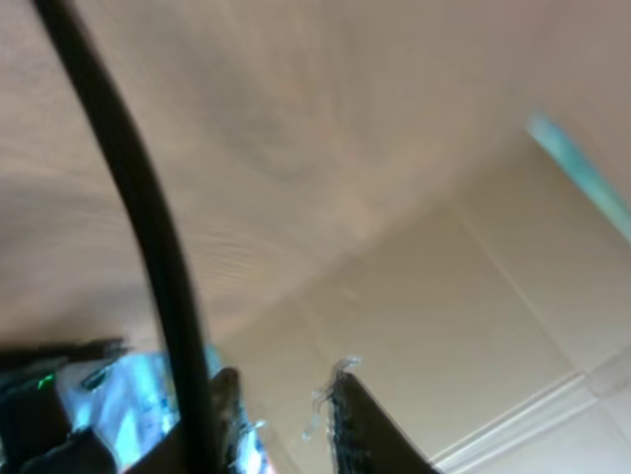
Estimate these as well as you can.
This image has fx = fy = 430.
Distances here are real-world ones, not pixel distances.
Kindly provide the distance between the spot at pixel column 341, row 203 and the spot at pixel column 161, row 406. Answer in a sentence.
The distance is about 695 mm.

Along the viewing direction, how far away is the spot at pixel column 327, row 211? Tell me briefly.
Depth: 565 mm.

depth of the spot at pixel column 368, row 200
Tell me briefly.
Somewhere near 633 mm.

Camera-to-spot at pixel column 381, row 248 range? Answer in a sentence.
It's roughly 901 mm from the lens.

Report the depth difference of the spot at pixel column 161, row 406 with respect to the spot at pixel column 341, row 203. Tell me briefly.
384 mm.

